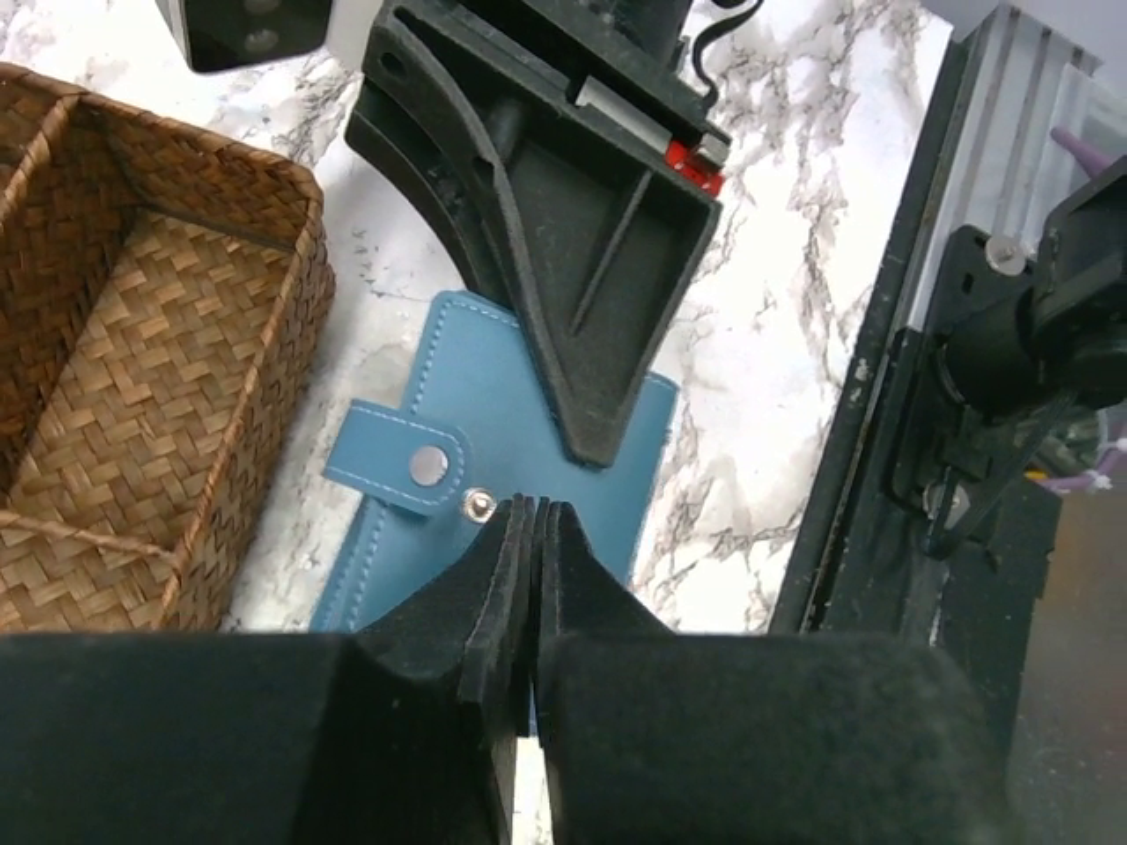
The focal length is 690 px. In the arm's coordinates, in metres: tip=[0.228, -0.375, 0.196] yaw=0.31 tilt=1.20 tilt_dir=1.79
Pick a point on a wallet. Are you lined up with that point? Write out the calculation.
Wallet: at (467, 440)
Where the gripper would land, going straight down: (538, 518)
Error right in the image ~ -0.014 m
Error up in the image ~ 0.023 m
Image right, in the arm's axes = (cos(yaw), sin(yaw)) = (cos(0.31), sin(0.31)) = (0.952, 0.305)
Image up, in the arm's axes = (-sin(yaw), cos(yaw)) = (-0.305, 0.952)
Move = error right * image right + error up * image up = -0.014 * (0.952, 0.305) + 0.023 * (-0.305, 0.952) = (-0.020, 0.018) m
New position = tip + move = (0.228, -0.375) + (-0.020, 0.018) = (0.208, -0.357) m
Length of the move = sqrt((-0.020)**2 + 0.018**2) = 0.027 m
Lined up (within 0.02 m)? 0.027 >= 0.02, so no
